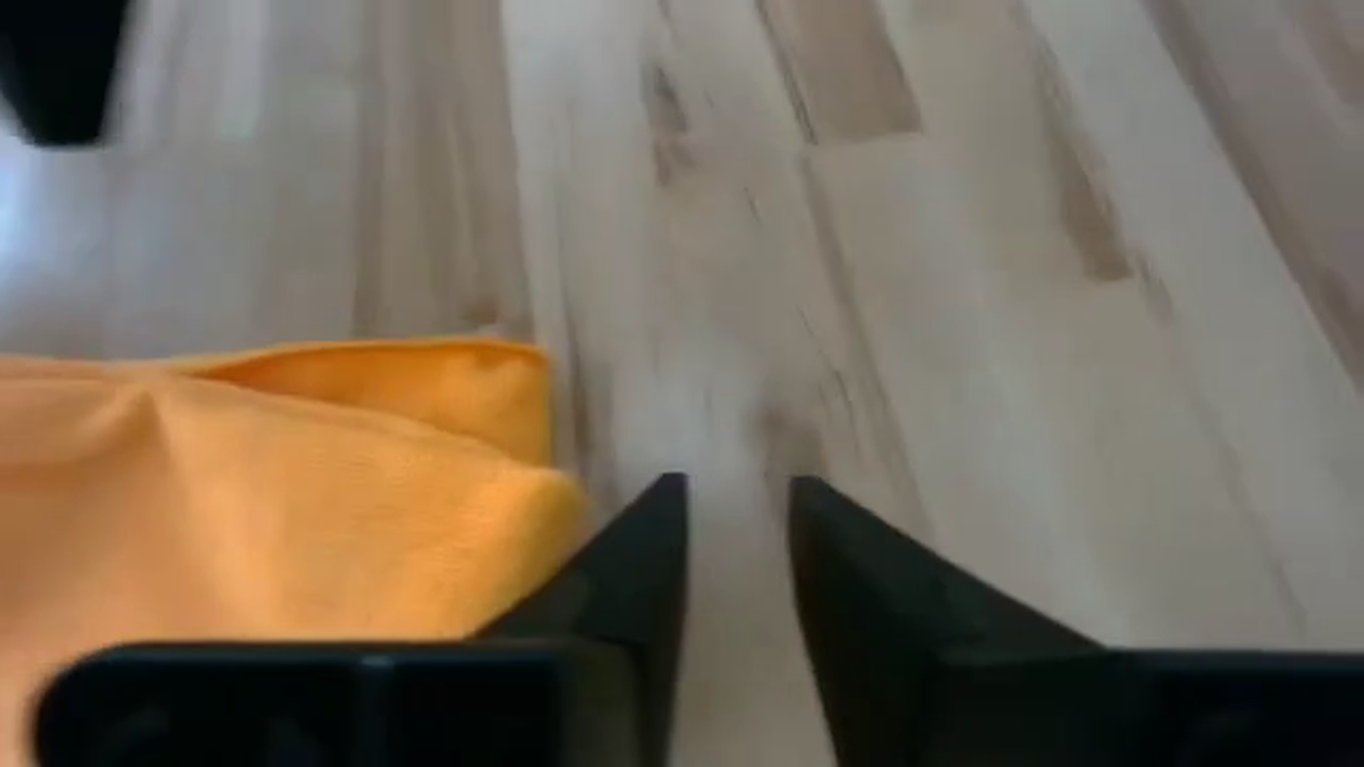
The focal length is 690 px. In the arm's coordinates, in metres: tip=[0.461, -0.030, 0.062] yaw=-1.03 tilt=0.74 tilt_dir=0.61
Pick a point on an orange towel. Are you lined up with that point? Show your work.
Orange towel: pixel (290, 493)
Going straight down, the gripper lands at: (746, 573)
Error right in the image ≈ -0.100 m
Error up in the image ≈ 0.014 m
Image right, in the arm's axes = (cos(yaw), sin(yaw)) = (cos(-1.03), sin(-1.03)) = (0.515, -0.857)
Image up, in the arm's axes = (-sin(yaw), cos(yaw)) = (0.857, 0.515)
Move = error right × image right + error up × image up = -0.100 × (0.515, -0.857) + 0.014 × (0.857, 0.515) = (-0.040, 0.093) m
Goal = tip + move = (0.461, -0.030) + (-0.040, 0.093) = (0.421, 0.063) m
Length of the move = √((-0.040)² + 0.093²) = 0.101 m
Lined up (within 0.02 m)? 0.101 ≥ 0.02, so no
